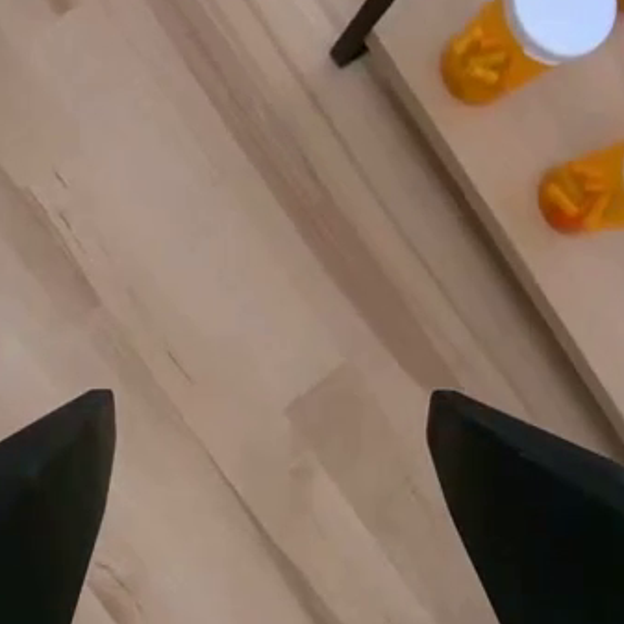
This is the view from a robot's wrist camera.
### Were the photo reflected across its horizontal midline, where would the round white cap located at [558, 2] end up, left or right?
right

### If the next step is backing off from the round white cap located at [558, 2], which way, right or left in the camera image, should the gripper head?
left

